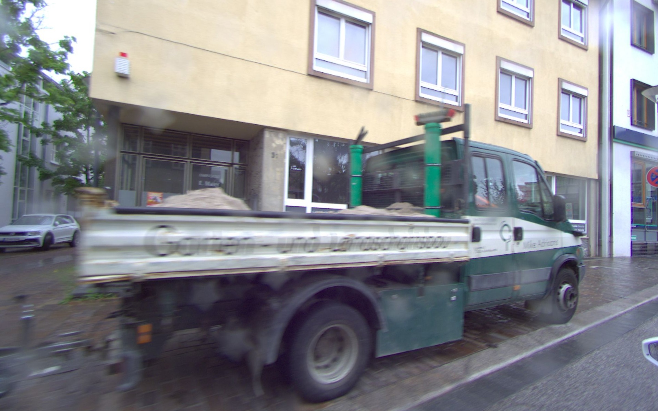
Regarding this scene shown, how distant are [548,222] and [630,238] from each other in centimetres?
1312

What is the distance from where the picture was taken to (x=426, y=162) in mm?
3608

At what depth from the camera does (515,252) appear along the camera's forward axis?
398 centimetres

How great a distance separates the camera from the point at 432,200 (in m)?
3.59

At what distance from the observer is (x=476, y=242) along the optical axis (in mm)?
3653

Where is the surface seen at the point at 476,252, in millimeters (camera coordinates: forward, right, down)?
(3654, 1567, 460)

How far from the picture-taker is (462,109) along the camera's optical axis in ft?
11.5

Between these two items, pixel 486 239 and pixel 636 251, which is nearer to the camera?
pixel 486 239

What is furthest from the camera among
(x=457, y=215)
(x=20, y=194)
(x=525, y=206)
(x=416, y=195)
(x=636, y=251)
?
(x=20, y=194)

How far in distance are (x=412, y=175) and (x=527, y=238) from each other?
68.6 inches

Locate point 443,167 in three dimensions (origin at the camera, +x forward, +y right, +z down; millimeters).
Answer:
(3663, 1215, -422)

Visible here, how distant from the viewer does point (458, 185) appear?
11.4 ft

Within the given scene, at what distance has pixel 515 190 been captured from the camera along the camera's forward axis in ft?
13.4

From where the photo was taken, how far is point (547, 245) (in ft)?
14.5

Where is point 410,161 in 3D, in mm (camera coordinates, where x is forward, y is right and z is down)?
(3877, 906, -516)

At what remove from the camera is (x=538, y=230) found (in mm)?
4347

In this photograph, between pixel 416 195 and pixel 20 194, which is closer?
pixel 416 195

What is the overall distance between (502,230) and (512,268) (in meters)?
0.45

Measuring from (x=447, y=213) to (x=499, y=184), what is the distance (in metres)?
0.94

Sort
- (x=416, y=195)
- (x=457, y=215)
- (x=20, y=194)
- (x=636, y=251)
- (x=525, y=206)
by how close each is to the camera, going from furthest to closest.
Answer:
1. (x=20, y=194)
2. (x=636, y=251)
3. (x=525, y=206)
4. (x=416, y=195)
5. (x=457, y=215)

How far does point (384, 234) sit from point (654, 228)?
1735 centimetres

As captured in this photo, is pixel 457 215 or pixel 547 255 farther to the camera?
pixel 547 255

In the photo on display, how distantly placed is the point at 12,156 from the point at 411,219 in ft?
74.0
